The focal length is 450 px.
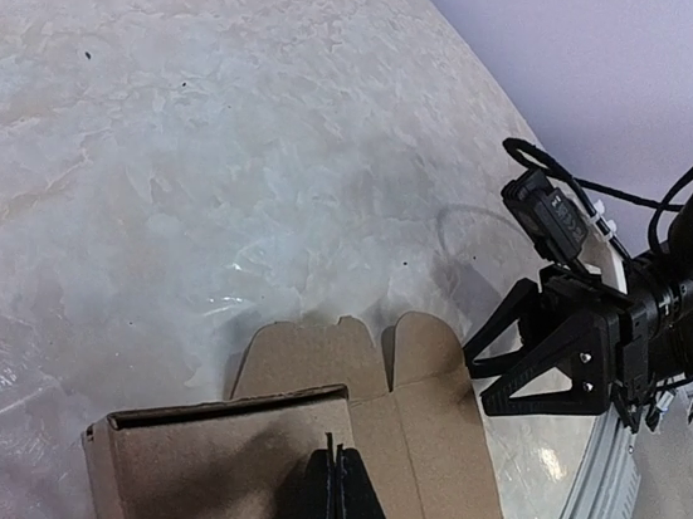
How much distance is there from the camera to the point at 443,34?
0.545m

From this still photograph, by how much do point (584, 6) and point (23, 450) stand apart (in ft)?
2.471

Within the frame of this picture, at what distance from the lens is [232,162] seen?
24.6 cm

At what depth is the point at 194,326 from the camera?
0.640 feet

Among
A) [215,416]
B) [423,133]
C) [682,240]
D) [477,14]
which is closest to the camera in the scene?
[215,416]

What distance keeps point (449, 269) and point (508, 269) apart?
0.278 ft

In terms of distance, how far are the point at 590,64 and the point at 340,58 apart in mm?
427

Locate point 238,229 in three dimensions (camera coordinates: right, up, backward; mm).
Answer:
(-57, 16, -230)

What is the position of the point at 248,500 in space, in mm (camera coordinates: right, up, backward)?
(-22, -55, -90)

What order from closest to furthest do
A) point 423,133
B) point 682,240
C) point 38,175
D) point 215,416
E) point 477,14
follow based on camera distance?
1. point 215,416
2. point 38,175
3. point 682,240
4. point 423,133
5. point 477,14

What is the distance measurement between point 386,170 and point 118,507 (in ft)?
0.950

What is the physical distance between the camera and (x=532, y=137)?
56.9 centimetres

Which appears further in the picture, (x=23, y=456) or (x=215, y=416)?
(x=23, y=456)

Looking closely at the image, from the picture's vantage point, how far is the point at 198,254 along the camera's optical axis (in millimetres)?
211

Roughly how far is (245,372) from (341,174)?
0.508 ft

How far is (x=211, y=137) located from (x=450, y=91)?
0.320m

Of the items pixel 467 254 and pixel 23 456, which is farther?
pixel 467 254

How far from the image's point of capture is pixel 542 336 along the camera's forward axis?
256 mm

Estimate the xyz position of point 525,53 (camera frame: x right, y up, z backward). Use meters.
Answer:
(0.281, 0.317, -0.602)

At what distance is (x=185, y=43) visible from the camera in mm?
261

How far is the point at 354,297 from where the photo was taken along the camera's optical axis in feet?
0.850

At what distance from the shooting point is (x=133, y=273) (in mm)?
186

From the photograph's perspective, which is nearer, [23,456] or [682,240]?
[23,456]
